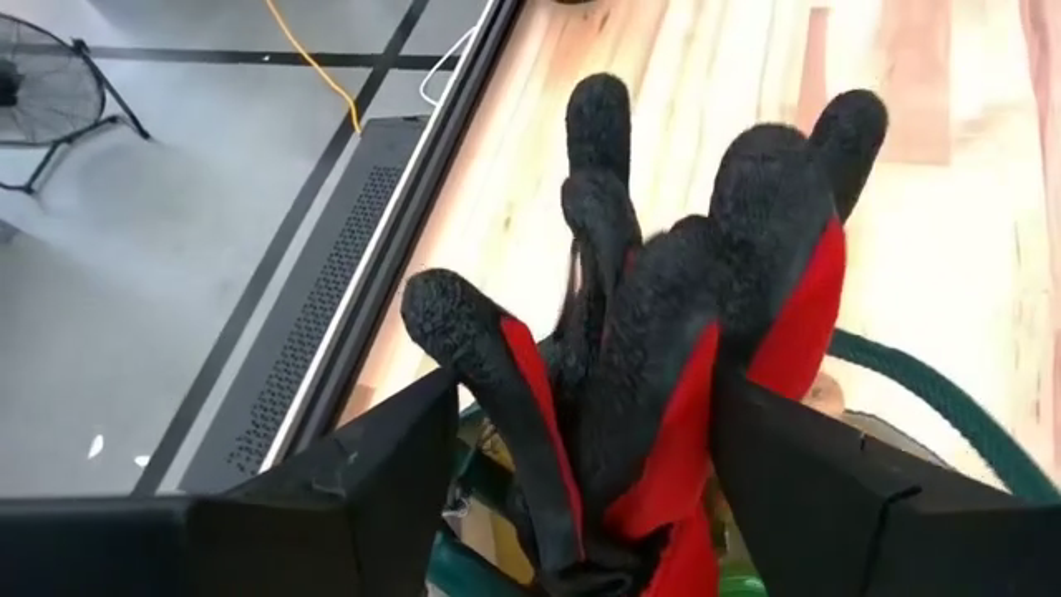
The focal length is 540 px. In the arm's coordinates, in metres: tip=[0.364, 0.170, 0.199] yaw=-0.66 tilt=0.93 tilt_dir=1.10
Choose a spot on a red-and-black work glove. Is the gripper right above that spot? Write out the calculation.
Red-and-black work glove: at (680, 357)
Where the gripper would land: (584, 396)
Error right in the picture ≈ 0.020 m
Error up in the picture ≈ 0.002 m
Picture right, in the arm's axes = (cos(yaw), sin(yaw)) = (cos(-0.66), sin(-0.66)) = (0.790, -0.613)
Picture up, in the arm's axes = (-sin(yaw), cos(yaw)) = (0.613, 0.790)
Move = error right · picture right + error up · picture up = 0.020 · (0.790, -0.613) + 0.002 · (0.613, 0.790) = (0.017, -0.011) m
Target = tip + move = (0.364, 0.170) + (0.017, -0.011) = (0.381, 0.159) m
Length of the move = √(0.017² + (-0.011)²) = 0.02025 m
Lined up (within 0.02 m)? 0.02025 ≥ 0.02, so no
